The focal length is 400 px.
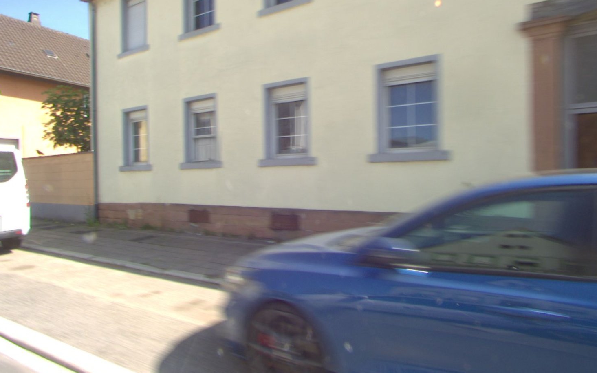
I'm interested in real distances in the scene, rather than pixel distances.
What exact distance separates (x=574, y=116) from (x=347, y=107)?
134 inches

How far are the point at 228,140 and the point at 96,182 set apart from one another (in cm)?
500

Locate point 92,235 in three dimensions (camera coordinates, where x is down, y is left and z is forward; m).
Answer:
(1.10, 4.88, 9.39)

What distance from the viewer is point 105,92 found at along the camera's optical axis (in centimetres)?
1120

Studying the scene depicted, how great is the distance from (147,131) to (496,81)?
8036 mm

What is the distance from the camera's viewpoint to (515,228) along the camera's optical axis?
1.97m

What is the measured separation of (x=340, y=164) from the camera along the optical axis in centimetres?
735

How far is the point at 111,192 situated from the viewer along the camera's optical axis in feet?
36.8

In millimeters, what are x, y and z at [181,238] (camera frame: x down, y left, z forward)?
(1094, 2555, 8696)

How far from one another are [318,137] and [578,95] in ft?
13.3

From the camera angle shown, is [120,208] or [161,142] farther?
[120,208]

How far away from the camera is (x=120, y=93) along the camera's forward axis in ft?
35.4

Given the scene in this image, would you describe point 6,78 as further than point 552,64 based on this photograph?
Yes

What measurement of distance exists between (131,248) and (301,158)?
12.4ft

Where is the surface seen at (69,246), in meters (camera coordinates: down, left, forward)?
(1.17, 4.63, 8.00)

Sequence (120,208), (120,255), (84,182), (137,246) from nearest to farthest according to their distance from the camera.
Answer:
(120,255) → (137,246) → (120,208) → (84,182)

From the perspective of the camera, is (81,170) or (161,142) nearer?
(161,142)

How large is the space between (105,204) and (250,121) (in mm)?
5581

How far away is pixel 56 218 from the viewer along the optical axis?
12.8m

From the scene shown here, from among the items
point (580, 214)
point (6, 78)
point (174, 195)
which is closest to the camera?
point (580, 214)

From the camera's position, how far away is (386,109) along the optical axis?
23.2 feet

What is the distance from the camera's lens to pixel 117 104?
35.7ft

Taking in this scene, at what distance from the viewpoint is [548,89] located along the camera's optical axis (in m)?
5.63
